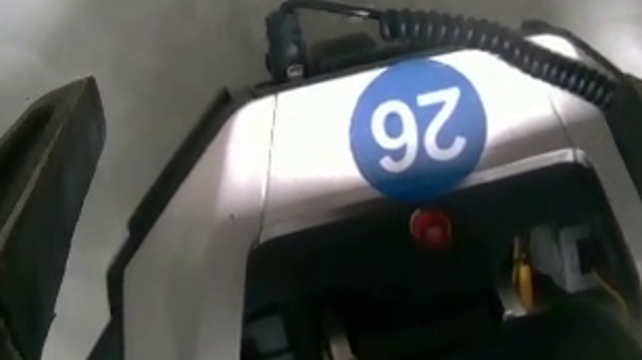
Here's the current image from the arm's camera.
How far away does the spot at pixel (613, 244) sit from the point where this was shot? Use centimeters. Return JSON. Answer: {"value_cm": 52.5}
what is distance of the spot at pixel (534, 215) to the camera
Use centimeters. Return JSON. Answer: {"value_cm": 50.8}
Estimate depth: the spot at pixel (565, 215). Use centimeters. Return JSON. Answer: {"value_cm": 51.4}
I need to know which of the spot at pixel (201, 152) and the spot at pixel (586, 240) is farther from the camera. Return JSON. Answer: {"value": "spot at pixel (586, 240)"}
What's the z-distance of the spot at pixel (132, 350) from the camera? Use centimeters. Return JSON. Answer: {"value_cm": 47.4}
